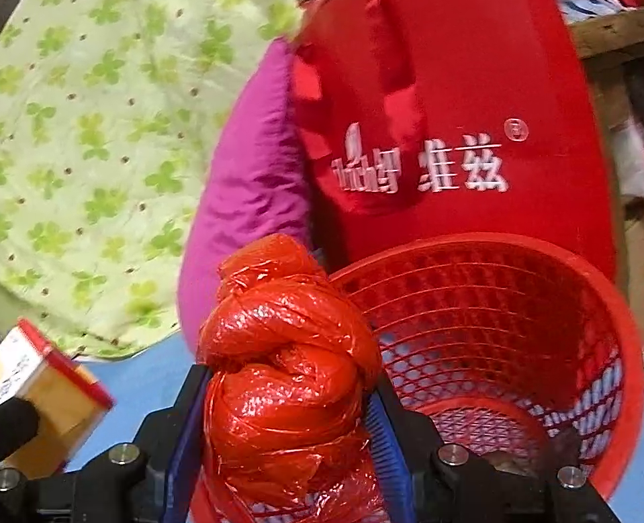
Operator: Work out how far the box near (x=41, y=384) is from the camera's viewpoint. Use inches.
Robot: Around 5.3 inches
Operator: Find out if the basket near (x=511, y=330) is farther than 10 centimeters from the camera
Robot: Yes
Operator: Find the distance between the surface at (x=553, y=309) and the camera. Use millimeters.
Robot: Around 223 millimeters
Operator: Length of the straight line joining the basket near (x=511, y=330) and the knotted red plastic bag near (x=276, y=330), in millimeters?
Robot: Around 223 millimeters
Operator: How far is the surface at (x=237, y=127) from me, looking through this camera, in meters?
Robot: Around 0.418 meters
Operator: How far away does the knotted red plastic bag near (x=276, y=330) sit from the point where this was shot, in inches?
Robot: Around 4.0 inches
